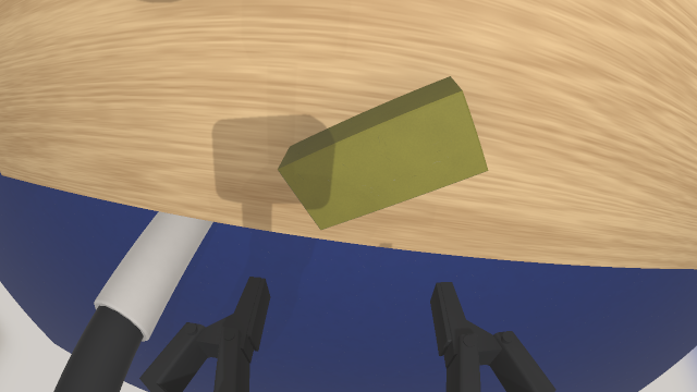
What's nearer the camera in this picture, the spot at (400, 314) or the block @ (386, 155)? The block @ (386, 155)
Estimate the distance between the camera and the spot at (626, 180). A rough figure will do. 164 mm
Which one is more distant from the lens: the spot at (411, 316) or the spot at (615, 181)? The spot at (411, 316)
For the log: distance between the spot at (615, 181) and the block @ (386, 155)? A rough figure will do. 170 mm
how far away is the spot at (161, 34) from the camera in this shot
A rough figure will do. 140 mm
